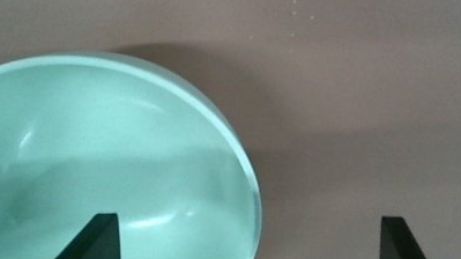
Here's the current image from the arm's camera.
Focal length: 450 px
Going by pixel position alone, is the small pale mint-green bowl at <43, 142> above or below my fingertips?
above
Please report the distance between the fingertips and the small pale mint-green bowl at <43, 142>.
about 0.114 m
